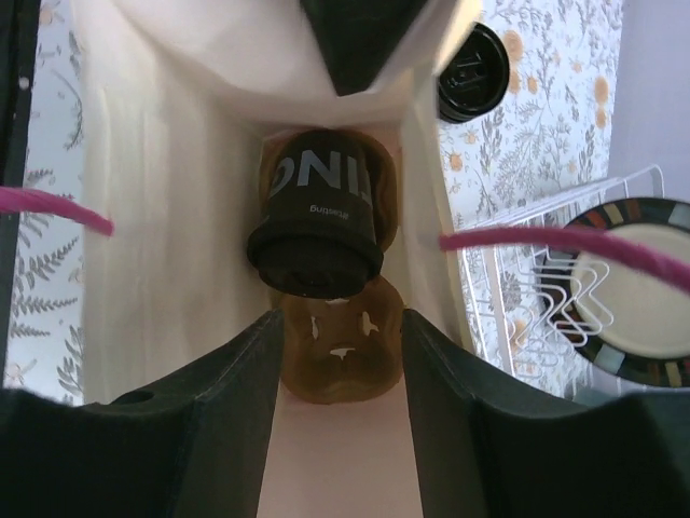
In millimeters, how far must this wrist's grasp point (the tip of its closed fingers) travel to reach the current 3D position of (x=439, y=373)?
64

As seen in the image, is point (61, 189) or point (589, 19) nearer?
point (61, 189)

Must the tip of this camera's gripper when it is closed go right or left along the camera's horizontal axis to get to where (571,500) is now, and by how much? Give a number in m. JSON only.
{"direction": "right", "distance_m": 0.025}

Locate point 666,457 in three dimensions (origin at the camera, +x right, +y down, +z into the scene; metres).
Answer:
(0.024, 0.014, 0.031)

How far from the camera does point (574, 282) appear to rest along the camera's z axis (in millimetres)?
523

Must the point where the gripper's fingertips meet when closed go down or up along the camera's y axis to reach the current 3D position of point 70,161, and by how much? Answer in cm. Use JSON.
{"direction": "up", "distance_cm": 9.0}

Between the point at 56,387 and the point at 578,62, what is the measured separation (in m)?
0.707

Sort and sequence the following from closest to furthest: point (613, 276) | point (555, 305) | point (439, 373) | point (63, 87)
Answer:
point (439, 373)
point (63, 87)
point (613, 276)
point (555, 305)

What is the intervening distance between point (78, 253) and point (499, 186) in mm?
443

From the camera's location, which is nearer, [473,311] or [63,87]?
[63,87]

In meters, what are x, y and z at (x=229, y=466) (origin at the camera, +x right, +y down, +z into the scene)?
(-0.023, 0.039, 0.082)

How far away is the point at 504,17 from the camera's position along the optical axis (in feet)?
1.648

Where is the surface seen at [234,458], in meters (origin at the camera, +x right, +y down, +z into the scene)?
(-0.022, 0.039, 0.085)

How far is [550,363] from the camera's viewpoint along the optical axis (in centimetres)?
58.6

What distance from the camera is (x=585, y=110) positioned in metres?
0.599

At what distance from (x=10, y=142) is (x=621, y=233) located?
57.0 cm

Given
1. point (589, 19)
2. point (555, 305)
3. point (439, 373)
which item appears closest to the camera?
point (439, 373)

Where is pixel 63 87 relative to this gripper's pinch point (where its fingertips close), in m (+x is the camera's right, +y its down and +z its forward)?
(-0.191, -0.139, 0.136)

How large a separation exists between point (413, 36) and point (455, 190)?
1.205 ft

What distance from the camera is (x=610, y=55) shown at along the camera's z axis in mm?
627

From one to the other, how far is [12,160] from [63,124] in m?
0.039

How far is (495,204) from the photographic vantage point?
51.1cm

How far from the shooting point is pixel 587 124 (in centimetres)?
60.2

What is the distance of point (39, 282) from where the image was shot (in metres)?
0.285

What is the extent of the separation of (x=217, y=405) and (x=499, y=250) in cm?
49.5

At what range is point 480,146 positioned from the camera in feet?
1.617

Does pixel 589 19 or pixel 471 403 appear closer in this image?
pixel 471 403
